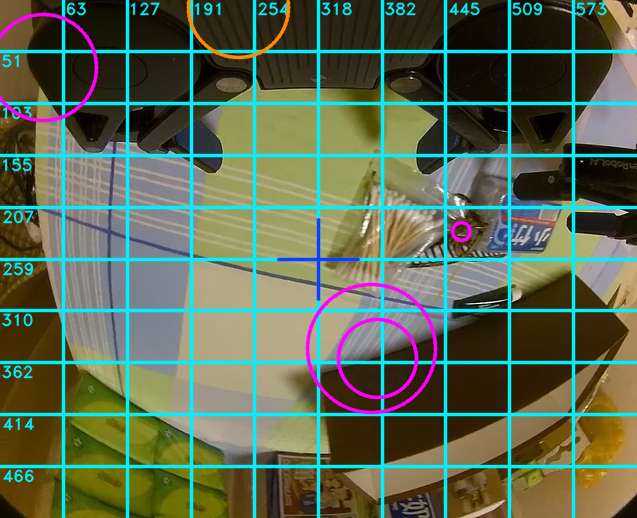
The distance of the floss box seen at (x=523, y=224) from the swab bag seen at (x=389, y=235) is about 11 centimetres.
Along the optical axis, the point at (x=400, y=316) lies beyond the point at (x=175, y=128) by 19 centimetres.
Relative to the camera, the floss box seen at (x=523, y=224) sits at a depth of 20 centimetres.
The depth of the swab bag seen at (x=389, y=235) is 20 centimetres.
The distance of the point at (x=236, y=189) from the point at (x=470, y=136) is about 16 centimetres.
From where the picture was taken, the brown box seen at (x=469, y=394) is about 22 centimetres away.
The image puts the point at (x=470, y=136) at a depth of 8 centimetres.
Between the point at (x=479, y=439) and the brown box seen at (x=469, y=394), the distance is 25 centimetres.
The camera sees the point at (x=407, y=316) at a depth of 27 centimetres.
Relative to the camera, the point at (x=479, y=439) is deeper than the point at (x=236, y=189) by 15 centimetres.
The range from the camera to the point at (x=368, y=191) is 20 centimetres.
